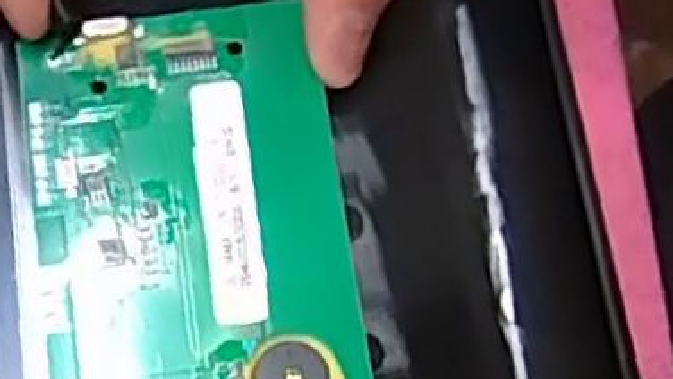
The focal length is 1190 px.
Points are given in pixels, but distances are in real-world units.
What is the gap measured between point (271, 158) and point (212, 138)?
1.2cm

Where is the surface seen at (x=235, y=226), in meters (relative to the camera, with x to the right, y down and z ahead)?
(-0.020, 0.007, 0.229)

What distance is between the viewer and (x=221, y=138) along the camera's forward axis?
0.771 ft

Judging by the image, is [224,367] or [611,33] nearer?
[224,367]

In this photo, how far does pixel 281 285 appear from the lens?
0.740 feet

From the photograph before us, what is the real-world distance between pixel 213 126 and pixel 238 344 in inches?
1.76

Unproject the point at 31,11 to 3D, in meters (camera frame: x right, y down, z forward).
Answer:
(-0.060, -0.035, 0.230)

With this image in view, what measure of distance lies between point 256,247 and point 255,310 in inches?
0.49

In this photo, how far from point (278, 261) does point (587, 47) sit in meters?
0.086

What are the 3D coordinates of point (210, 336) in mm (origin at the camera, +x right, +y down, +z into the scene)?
(-24, 28, 221)

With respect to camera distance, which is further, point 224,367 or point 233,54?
point 233,54

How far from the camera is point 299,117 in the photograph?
239 mm

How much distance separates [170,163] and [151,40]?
27mm

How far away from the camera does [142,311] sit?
8.75 inches

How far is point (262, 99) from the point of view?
0.239 metres

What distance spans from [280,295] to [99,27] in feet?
0.217

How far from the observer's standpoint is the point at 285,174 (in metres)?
0.235

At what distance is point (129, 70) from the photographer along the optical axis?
0.781 feet

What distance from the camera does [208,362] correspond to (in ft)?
0.720

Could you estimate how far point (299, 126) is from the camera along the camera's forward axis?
23.9 cm
